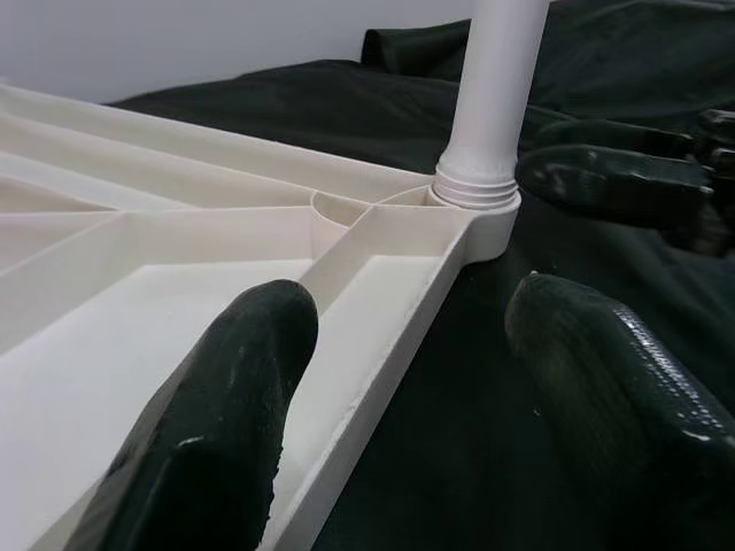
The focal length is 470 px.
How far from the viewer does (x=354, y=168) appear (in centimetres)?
28.5

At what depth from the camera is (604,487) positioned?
6.5cm

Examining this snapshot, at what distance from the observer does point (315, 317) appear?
0.330 ft

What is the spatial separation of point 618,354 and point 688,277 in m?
0.277

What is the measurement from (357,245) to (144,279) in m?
0.112

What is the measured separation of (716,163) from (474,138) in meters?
0.109

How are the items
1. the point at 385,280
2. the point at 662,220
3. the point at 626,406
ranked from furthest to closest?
the point at 385,280 > the point at 662,220 > the point at 626,406

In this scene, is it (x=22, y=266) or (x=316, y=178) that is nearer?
(x=22, y=266)

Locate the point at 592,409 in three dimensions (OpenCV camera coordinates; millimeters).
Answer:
(32, 20, 68)

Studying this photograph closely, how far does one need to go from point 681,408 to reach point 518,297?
43mm

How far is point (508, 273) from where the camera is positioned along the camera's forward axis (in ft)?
0.919

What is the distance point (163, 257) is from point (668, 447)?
0.247m

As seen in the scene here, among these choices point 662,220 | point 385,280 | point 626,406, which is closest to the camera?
point 626,406

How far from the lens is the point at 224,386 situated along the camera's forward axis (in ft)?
0.205

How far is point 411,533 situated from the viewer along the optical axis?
14.9 centimetres

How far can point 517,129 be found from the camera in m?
0.250

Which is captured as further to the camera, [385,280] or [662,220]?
[385,280]

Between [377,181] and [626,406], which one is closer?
[626,406]

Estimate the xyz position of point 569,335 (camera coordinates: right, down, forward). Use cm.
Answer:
(3.2, 1.0, 7.6)

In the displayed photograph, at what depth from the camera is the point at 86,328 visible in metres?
0.207

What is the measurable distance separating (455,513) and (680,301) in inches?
8.10

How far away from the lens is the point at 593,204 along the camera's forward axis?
18.1cm

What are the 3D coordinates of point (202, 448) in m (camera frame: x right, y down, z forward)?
(-0.020, 0.021, 0.055)
